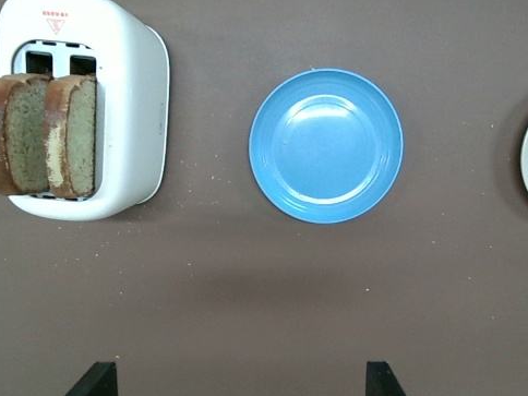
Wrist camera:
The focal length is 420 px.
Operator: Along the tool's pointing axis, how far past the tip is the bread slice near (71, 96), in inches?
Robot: 7.5
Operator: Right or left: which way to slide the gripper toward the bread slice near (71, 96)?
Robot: left
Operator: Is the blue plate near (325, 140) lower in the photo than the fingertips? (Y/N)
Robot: N
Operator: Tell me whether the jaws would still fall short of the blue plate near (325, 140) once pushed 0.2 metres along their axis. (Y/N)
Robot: Y
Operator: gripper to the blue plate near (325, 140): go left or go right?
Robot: right
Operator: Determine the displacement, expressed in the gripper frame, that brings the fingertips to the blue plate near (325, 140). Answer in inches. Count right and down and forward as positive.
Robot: 3.3, -4.8, 16.1
